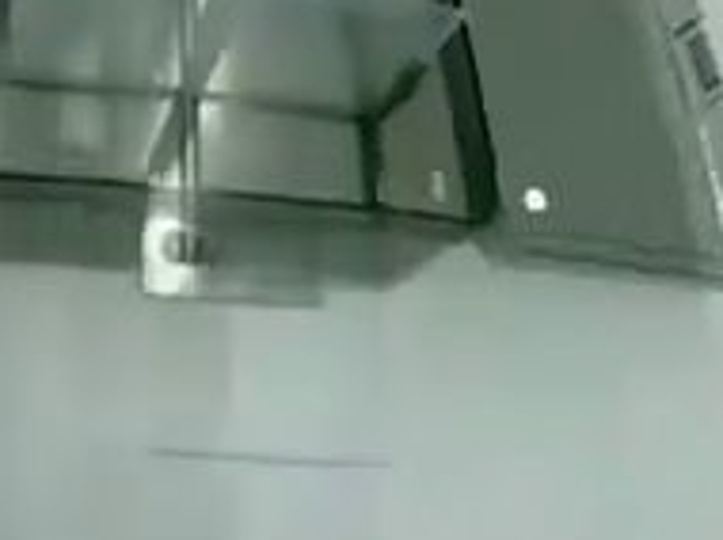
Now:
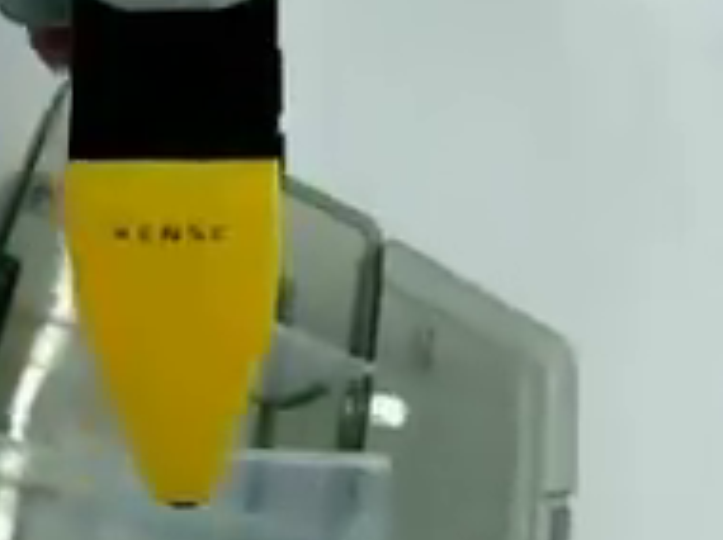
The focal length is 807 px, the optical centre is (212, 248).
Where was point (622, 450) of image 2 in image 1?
out of view
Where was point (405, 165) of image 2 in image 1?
out of view
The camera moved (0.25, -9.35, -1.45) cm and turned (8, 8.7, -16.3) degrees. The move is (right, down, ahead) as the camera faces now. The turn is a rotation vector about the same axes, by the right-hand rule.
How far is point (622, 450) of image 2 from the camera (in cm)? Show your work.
Same point in image 1: out of view, so can't triangulate
Depth by eye ≈ 35.8 cm
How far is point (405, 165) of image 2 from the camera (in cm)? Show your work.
Same point in image 1: out of view, so can't triangulate
Depth by eye ≈ 35.4 cm
